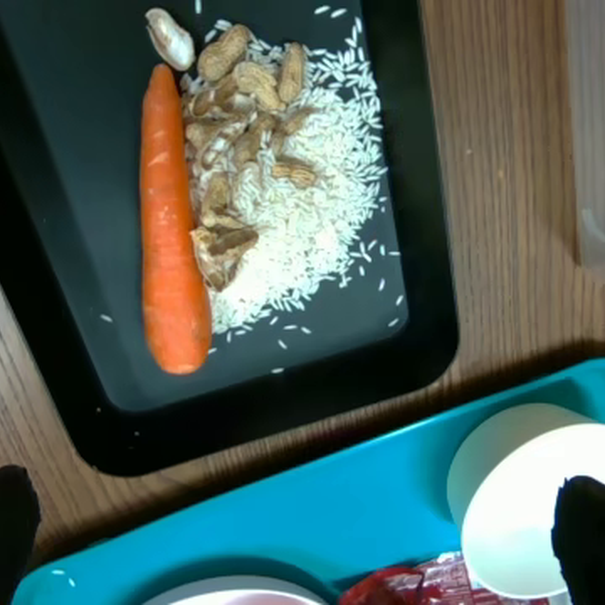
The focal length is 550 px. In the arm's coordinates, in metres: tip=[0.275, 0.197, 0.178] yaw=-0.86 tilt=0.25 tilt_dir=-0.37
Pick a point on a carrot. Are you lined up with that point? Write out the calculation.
Carrot: at (173, 288)
Going straight down, the gripper lands at: (217, 261)
Offset right in the picture ~ -0.020 m
Offset up in the picture ~ -0.011 m
Picture right, in the arm's axes = (cos(yaw), sin(yaw)) = (cos(-0.86), sin(-0.86)) = (0.652, -0.758)
Picture up, in the arm's axes = (-sin(yaw), cos(yaw)) = (0.758, 0.652)
Move = offset right * picture right + offset up * picture up = -0.020 * (0.652, -0.758) + (-0.011) * (0.758, 0.652) = (-0.021, 0.008) m
Goal = tip + move = (0.275, 0.197) + (-0.021, 0.008) = (0.254, 0.205) m
Distance to move = sqrt((-0.021)**2 + 0.008**2) = 0.022 m
Lined up (within 0.02 m)? 0.022 >= 0.02, so no
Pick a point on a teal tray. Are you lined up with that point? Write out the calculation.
Teal tray: at (341, 518)
Going straight down, the gripper lands at: (217, 261)
Offset right in the picture ~ 0.072 m
Offset up in the picture ~ -0.177 m
Picture right, in the arm's axes = (cos(yaw), sin(yaw)) = (cos(-0.86), sin(-0.86)) = (0.652, -0.758)
Picture up, in the arm's axes = (-sin(yaw), cos(yaw)) = (0.758, 0.652)
Move = offset right * picture right + offset up * picture up = 0.072 * (0.652, -0.758) + (-0.177) * (0.758, 0.652) = (-0.087, -0.170) m
Goal = tip + move = (0.275, 0.197) + (-0.087, -0.170) = (0.188, 0.027) m
Distance to move = sqrt((-0.087)**2 + (-0.170)**2) = 0.191 m
Lined up (within 0.02 m)? 0.191 >= 0.02, so no
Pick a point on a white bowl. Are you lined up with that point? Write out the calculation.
White bowl: at (540, 446)
Going straight down, the gripper lands at: (217, 261)
Offset right in the picture ~ 0.167 m
Offset up in the picture ~ -0.106 m
Picture right, in the arm's axes = (cos(yaw), sin(yaw)) = (cos(-0.86), sin(-0.86)) = (0.652, -0.758)
Picture up, in the arm's axes = (-sin(yaw), cos(yaw)) = (0.758, 0.652)
Move = offset right * picture right + offset up * picture up = 0.167 * (0.652, -0.758) + (-0.106) * (0.758, 0.652) = (0.029, -0.196) m
Goal = tip + move = (0.275, 0.197) + (0.029, -0.196) = (0.304, 0.001) m
Distance to move = sqrt(0.029**2 + (-0.196)**2) = 0.198 m
Lined up (within 0.02 m)? 0.198 >= 0.02, so no
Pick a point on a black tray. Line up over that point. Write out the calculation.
Black tray: at (24, 68)
Going straight down, the gripper lands at: (217, 261)
Offset right in the picture ~ -0.075 m
Offset up in the picture ~ 0.079 m
Picture right, in the arm's axes = (cos(yaw), sin(yaw)) = (cos(-0.86), sin(-0.86)) = (0.652, -0.758)
Picture up, in the arm's axes = (-sin(yaw), cos(yaw)) = (0.758, 0.652)
Move = offset right * picture right + offset up * picture up = -0.075 * (0.652, -0.758) + 0.079 * (0.758, 0.652) = (0.011, 0.108) m
Goal = tip + move = (0.275, 0.197) + (0.011, 0.108) = (0.286, 0.305) m
Distance to move = sqrt(0.011**2 + 0.108**2) = 0.109 m
Already lined up (within 0.02 m)? 0.109 >= 0.02, so no
